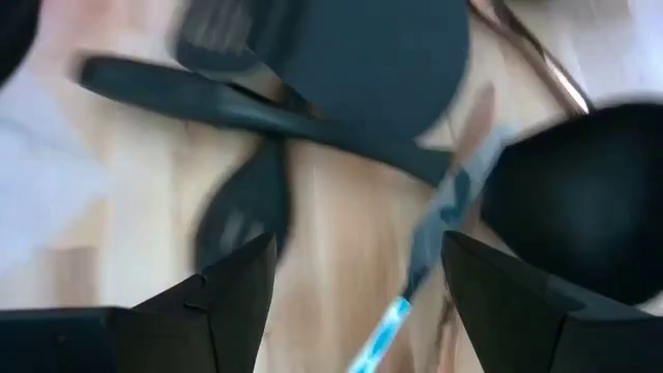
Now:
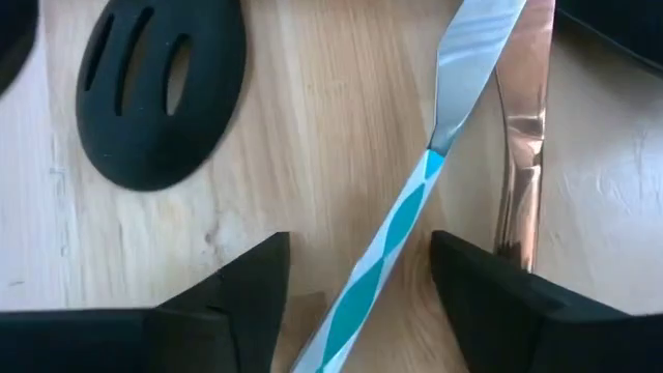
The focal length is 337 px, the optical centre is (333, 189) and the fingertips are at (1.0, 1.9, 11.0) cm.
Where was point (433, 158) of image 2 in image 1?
[403, 302]
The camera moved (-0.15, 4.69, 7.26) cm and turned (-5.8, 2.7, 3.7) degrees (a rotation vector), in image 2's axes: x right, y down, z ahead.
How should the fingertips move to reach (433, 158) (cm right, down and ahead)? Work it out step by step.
Same point in image 1: (403, 302)
Lens distortion: small
Corrected for the turn = (403, 302) rotated by (5.8, -2.7, -3.7) degrees = (391, 260)
Disparity in y = 260 − 158 = 102 px
Pixels from centre = 260 − 189 = 71 px
Depth = (focal length × move down − pixels from centre × move ahead) ÷ disparity = (337 × 4.69 − 71 × 7.26) ÷ 102 = (1580.53 − 515.46) ÷ 102 = 1065.07 ÷ 102 = 10.4 cm
Right of the camera = (x − centre x) × depth ÷ focal length = (433 − 333) × 10.4 ÷ 337 = 3.1 cm
Down from the camera = (y − centre y) × depth ÷ focal length = (158 − 189) × 10.4 ÷ 337 = -1.0 cm
Offset = (right, down, depth) − fingertips = (3.1, -1.0, 10.4) − (1.0, 1.9, 11.0) = (2.1, -2.9, -0.6) cm
Between the fingers? no
